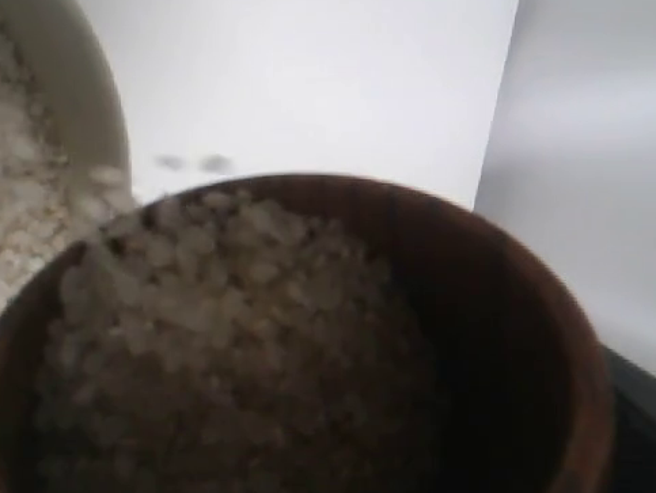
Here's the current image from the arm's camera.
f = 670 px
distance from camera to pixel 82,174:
152 mm.
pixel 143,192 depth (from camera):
228 mm.
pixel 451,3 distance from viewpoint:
415 mm.
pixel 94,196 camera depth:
154 mm.
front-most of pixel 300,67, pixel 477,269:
Pixel 477,269.
